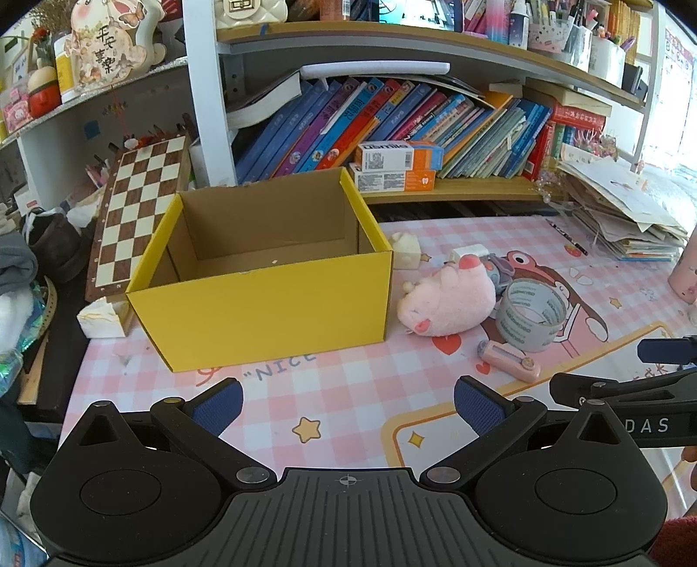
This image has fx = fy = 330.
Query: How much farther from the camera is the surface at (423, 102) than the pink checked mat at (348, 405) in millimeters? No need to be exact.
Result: 185mm
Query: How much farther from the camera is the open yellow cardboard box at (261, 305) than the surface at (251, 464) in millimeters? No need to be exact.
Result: 214mm
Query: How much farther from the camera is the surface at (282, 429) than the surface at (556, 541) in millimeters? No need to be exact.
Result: 238mm
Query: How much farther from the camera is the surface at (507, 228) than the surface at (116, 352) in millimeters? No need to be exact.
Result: 206mm
